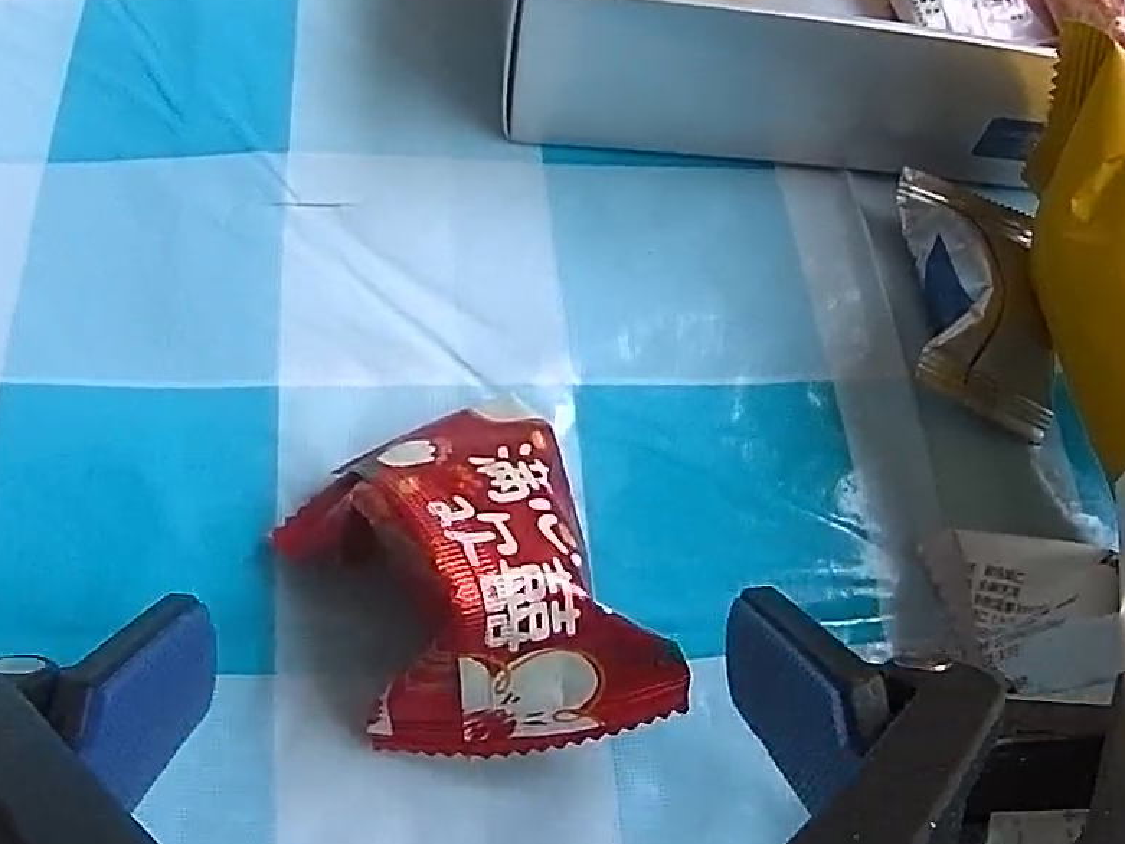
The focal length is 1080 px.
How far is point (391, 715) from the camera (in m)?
0.16
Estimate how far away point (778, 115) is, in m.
0.22
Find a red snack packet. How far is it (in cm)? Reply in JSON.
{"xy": [490, 594], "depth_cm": 14.7}
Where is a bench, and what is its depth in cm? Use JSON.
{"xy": [42, 162], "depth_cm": 22.0}
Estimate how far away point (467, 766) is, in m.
0.17
